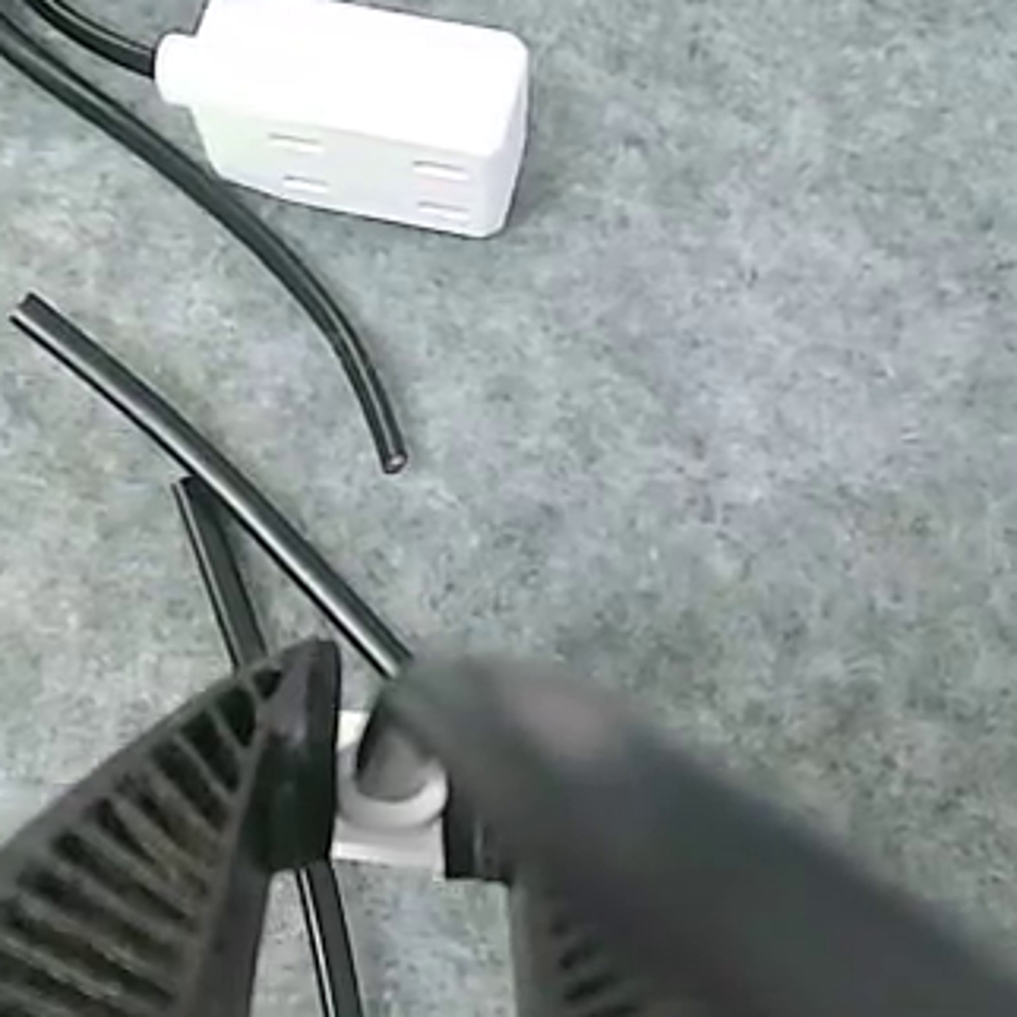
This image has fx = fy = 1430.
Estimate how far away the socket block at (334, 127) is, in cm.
22.9
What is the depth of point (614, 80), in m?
0.248
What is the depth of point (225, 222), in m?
0.232
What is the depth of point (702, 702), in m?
0.209
